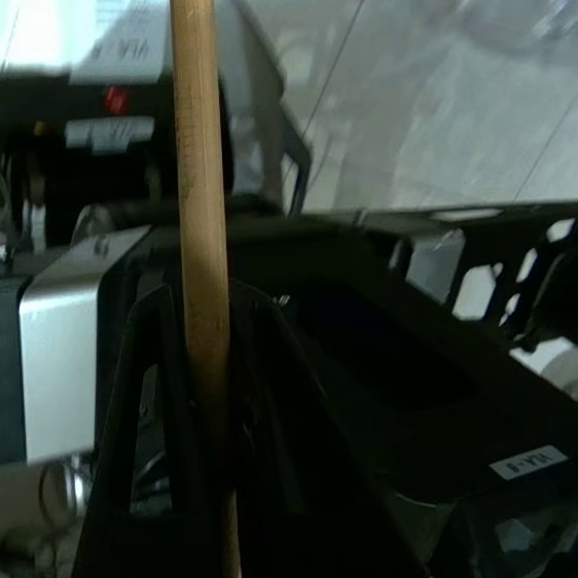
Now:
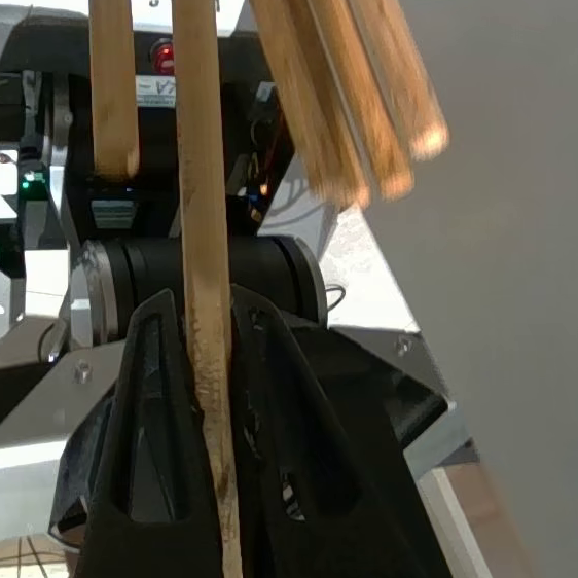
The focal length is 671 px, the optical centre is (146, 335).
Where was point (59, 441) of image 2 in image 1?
[90, 288]
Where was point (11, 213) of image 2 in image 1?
hidden
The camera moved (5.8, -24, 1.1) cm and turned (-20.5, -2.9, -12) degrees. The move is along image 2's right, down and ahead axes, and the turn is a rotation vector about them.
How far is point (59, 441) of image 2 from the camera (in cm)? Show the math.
In image 1: (90, 288)
Lens distortion: small
Without the rotation = (90, 288) rotated by (20.5, 2.9, 12) degrees = (159, 23)
Disparity in y = 23 − 441 = -418 px
Pixels from centre = 23 − 335 = -312 px
Depth = (focal length × move down − pixels from centre × move ahead) / disparity = (671 × (-24) − (-312) × 1.1) / (-418) = (-16104 − (-343.2)) / (-418) = -15760.8 / (-418) = 37.7 cm
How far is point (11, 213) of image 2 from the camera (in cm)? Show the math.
In image 1: hidden, so can't triangulate
Depth by eye ≈ 72.7 cm
